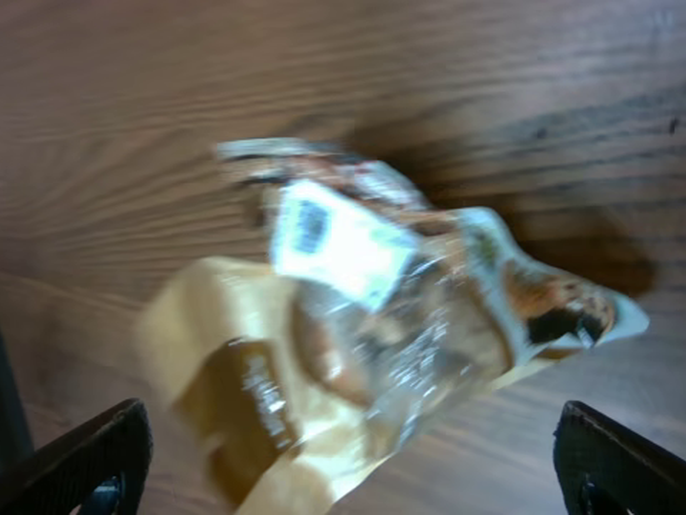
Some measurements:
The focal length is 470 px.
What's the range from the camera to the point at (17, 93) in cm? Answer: About 36.3 cm.
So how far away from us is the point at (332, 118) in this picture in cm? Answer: About 21.3 cm.
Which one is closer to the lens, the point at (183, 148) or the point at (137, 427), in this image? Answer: The point at (137, 427).
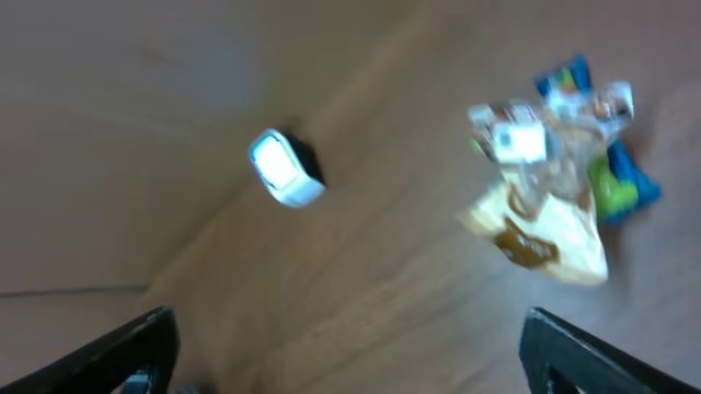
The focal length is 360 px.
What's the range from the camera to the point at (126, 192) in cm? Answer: About 75.1 cm.
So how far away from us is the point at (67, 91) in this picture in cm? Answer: About 51.7 cm.
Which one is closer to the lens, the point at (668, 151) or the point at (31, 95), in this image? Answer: The point at (668, 151).
